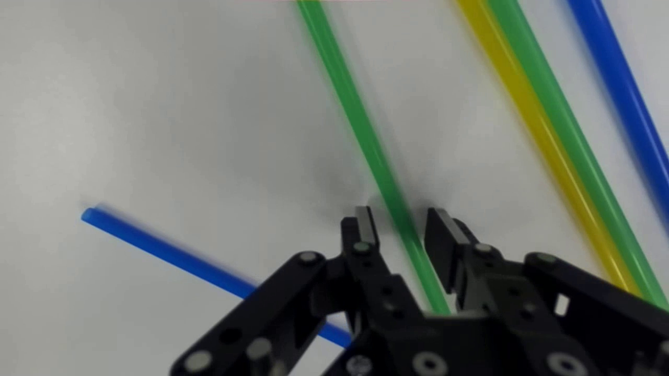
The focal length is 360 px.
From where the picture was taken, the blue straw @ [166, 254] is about 19.7 cm away.
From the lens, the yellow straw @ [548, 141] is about 14.8 cm away.
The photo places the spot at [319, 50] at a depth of 14.2 cm.
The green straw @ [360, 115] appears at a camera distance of 15.2 cm.
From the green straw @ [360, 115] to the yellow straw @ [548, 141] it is 7.8 cm.
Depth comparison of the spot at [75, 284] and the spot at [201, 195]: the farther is the spot at [75, 284].
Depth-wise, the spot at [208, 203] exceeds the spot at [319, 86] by 3.2 cm.
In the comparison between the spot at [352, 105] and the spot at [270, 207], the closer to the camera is the spot at [352, 105].
